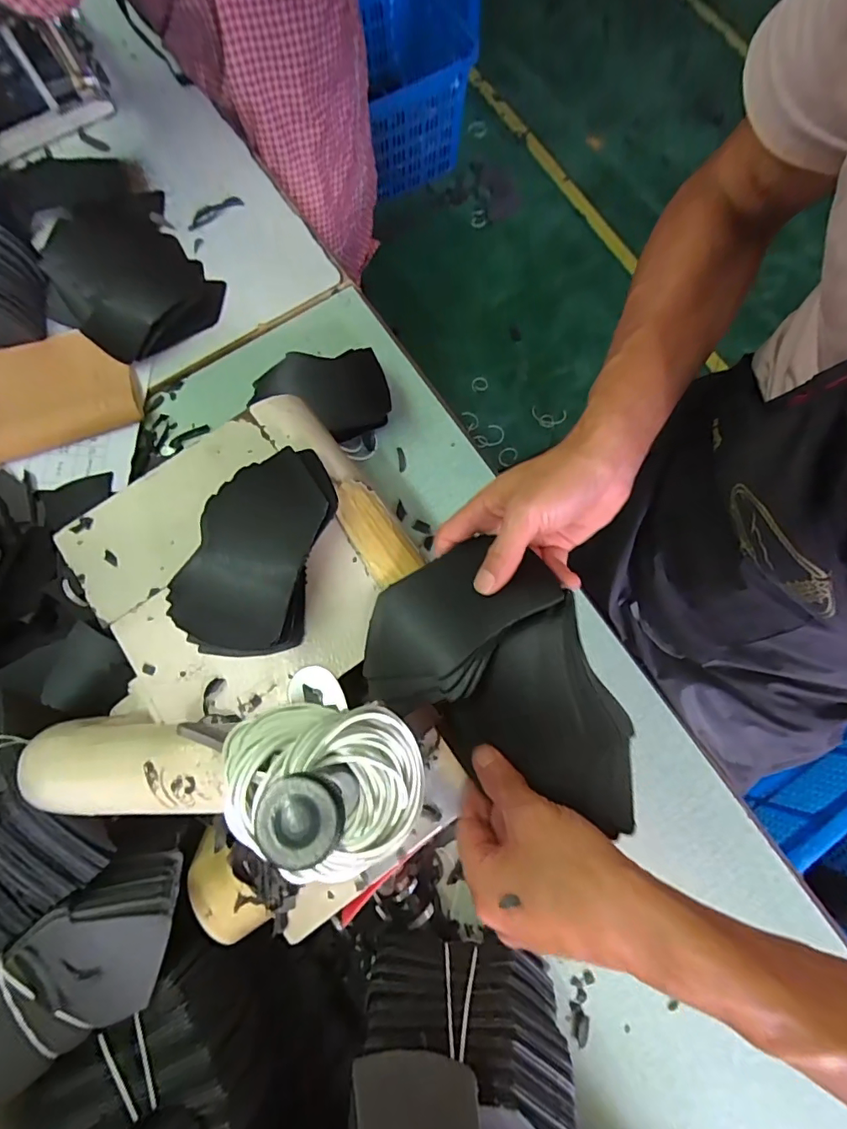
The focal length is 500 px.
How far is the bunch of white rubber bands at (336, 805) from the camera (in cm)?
17.0
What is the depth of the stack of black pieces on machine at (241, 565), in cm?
36.0
